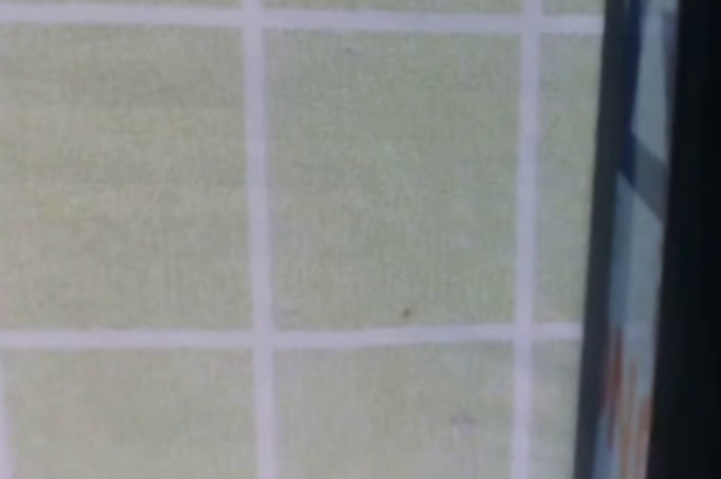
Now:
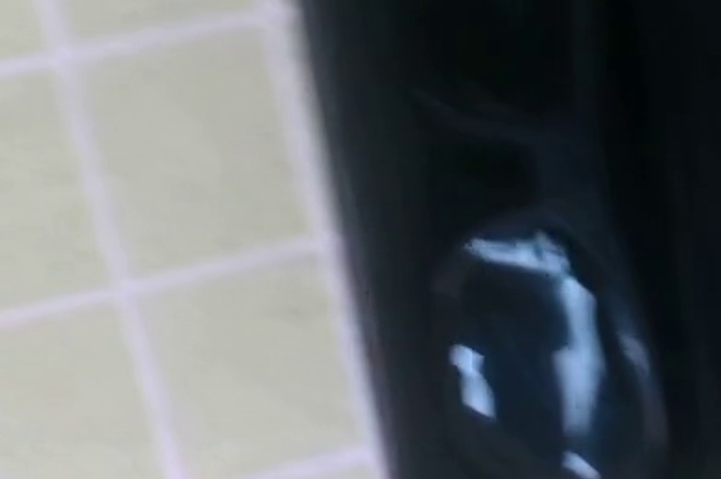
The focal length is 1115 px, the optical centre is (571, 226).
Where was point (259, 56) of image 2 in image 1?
[509, 74]
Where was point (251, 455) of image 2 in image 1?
out of view
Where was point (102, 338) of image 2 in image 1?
[219, 390]
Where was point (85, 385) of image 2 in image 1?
[184, 445]
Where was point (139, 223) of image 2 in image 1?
[301, 257]
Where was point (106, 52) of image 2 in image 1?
[312, 27]
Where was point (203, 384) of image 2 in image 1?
[332, 473]
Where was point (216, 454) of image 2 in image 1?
out of view
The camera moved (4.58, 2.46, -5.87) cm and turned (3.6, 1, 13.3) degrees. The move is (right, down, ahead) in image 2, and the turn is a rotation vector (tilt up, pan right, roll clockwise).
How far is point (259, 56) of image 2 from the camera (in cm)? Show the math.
Match in image 1: (509, 74)
Lens distortion: small
With the camera's turn undone = (509, 74) rotated by (-3.6, -1, -13.3) degrees = (465, 165)
Disparity in x = 465 - 259 = 206 px
Pixels from centre = 465 - 571 = -106 px
Depth = (focal length * move right - pixels from centre * move ahead) / disparity = (1115 * 4.58 - (-106) * (-5.87)) / 206 = (5106.7 - 622.22) / 206 = 4484.48 / 206 = 21.8 cm
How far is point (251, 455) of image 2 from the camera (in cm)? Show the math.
Match in image 1: out of view, so can't triangulate
Estimated depth: about 23.2 cm
